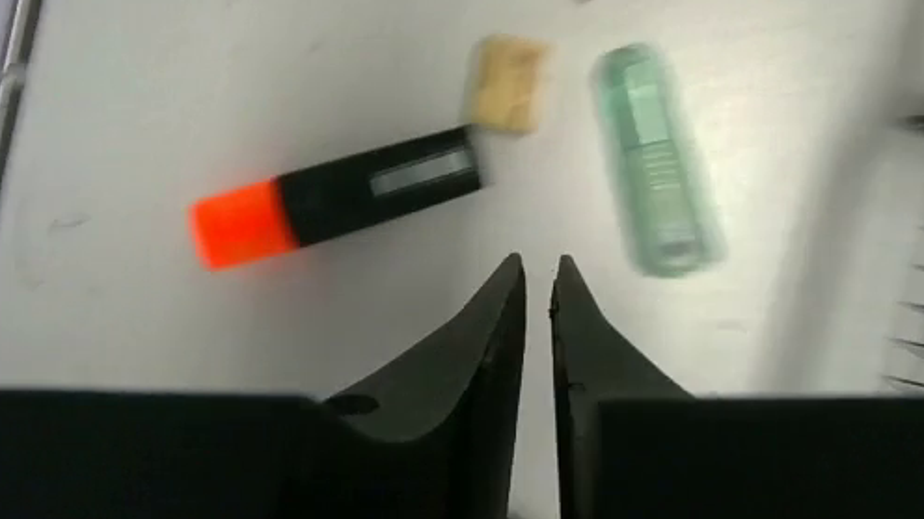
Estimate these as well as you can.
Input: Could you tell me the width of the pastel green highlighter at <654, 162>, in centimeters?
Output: 3.1 centimeters
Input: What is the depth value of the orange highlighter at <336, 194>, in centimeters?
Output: 26.2 centimeters
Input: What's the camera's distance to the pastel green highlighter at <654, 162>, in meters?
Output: 0.279 meters
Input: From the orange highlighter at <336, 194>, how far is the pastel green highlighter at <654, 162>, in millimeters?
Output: 118 millimeters
